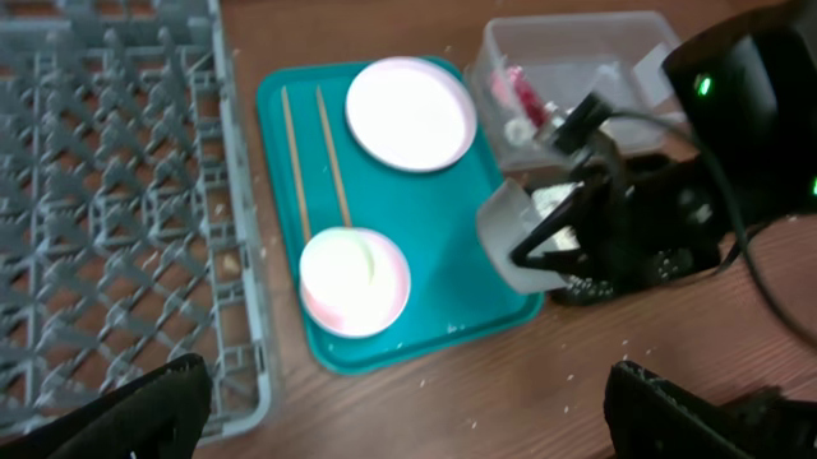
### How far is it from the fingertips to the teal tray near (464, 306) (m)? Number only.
0.437

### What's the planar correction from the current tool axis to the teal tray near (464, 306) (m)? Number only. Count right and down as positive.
0.068, 0.243

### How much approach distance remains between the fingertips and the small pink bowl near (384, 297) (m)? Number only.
0.308

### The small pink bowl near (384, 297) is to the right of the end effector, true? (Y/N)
N

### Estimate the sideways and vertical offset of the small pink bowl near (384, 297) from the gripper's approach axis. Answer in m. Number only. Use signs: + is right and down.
-0.027, 0.196

